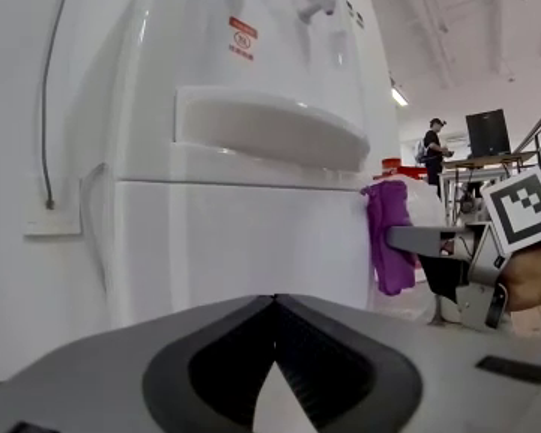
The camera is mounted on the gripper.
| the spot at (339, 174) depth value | 9 inches |
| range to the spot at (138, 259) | 4 inches |
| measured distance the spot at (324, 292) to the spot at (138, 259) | 7 inches |
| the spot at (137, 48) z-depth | 4 inches |
